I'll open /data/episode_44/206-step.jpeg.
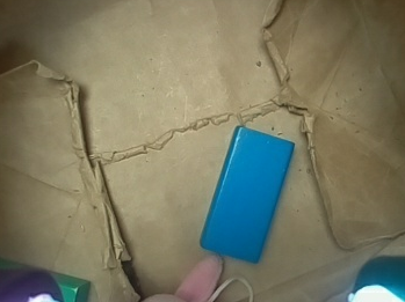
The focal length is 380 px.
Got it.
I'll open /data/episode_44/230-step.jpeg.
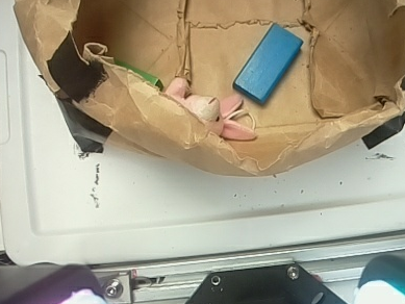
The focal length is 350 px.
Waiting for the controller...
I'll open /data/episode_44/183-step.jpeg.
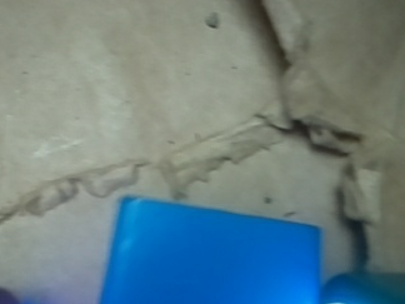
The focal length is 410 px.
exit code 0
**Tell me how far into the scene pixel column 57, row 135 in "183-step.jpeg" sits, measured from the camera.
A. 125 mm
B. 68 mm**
B

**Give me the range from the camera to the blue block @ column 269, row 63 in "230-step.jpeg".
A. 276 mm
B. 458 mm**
A

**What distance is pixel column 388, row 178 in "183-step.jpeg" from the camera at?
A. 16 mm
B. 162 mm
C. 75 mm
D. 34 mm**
C

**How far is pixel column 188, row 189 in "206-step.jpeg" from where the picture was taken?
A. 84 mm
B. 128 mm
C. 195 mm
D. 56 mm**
C

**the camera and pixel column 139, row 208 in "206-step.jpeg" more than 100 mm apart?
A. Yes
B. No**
A

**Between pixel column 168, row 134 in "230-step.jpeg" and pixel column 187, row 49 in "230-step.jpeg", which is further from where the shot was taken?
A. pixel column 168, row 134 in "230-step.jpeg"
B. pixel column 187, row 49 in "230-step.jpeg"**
B

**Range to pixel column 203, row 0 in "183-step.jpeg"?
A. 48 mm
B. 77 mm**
B

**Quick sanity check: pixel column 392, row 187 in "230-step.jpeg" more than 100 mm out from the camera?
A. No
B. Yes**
B

